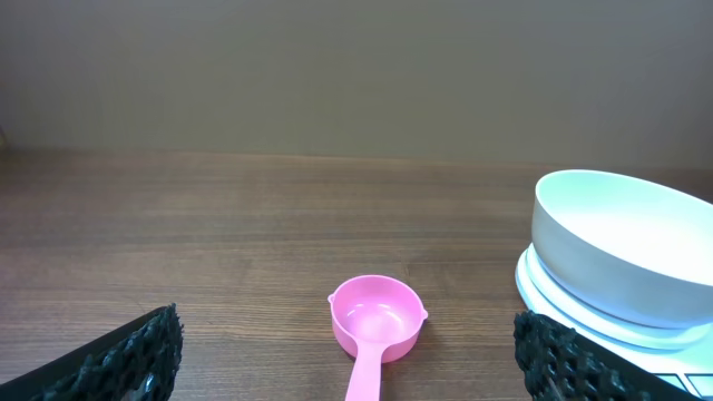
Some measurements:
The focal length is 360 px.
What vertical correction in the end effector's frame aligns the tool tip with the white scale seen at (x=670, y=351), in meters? 0.152 meters down
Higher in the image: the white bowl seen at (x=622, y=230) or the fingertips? the white bowl seen at (x=622, y=230)
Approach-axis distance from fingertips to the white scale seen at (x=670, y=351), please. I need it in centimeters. approx. 12.5 centimeters
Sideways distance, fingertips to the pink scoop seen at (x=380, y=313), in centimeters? 2.0 centimeters right
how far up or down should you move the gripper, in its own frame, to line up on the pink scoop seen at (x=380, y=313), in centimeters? 15.3 centimeters down
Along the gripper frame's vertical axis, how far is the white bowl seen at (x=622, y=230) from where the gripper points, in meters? 0.114 meters down
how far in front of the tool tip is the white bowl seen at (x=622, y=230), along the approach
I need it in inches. approx. 9.6 inches
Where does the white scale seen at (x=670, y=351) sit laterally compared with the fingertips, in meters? 0.239 meters right
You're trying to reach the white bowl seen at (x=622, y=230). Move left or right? right
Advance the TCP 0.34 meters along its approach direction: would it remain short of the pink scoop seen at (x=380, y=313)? no
